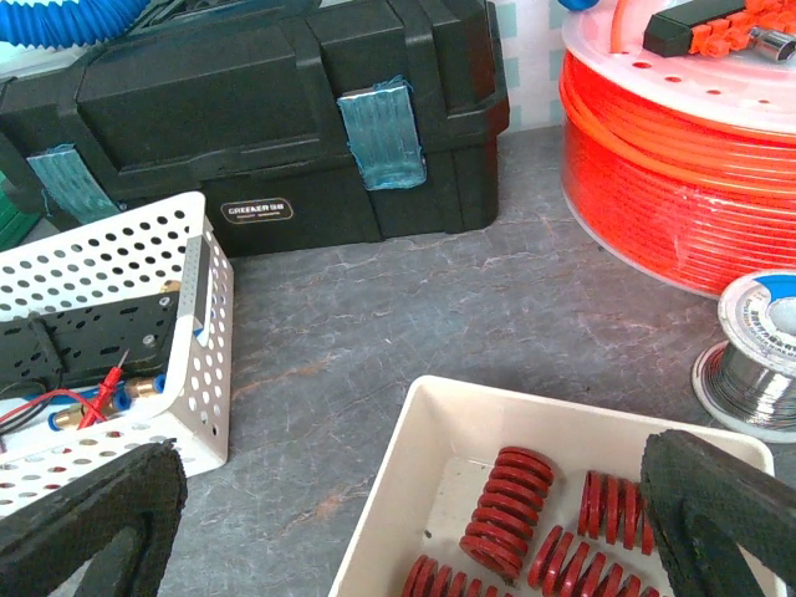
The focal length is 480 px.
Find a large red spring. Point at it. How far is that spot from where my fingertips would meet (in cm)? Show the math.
Where the fingertips would meet: pixel (399, 463), depth ≈ 9.6 cm
Large red spring: pixel (499, 534), depth ≈ 21.3 cm
Forward = object depth - fingertip depth = 21.3 - 9.6 = 11.7 cm
Right of the fingertips ≈ 4.6 cm
Down from the fingertips ≈ 7.2 cm
Total distance = √(forward² + right² + down²) = √(11.7² + 4.6² + 7.2²) = 14.5 cm
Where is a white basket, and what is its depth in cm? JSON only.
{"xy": [120, 258], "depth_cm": 39.9}
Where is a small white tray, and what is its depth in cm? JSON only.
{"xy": [454, 425], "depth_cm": 24.7}
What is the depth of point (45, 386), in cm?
35.9
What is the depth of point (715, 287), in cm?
30.0
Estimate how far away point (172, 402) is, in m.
0.24
